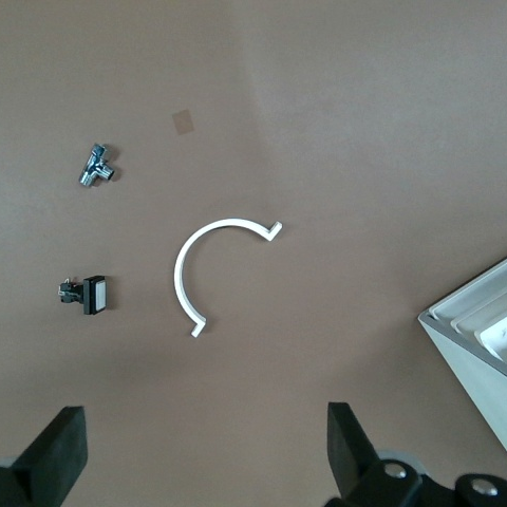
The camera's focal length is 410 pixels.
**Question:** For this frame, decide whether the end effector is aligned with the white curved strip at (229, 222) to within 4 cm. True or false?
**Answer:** False

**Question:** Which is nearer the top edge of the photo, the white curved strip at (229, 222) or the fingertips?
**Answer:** The white curved strip at (229, 222)

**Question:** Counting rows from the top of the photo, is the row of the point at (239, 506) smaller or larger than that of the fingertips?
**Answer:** Larger

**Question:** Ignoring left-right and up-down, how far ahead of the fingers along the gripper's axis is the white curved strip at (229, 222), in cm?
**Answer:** About 41 cm

